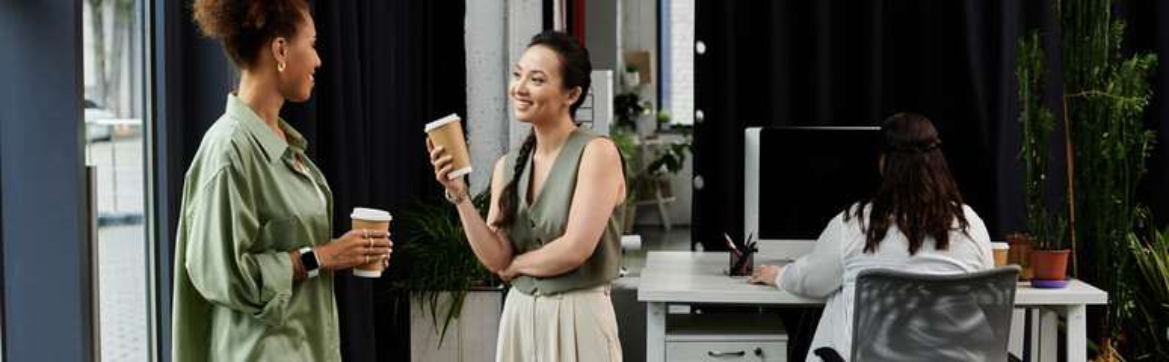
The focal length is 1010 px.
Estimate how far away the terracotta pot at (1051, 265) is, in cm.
300.2
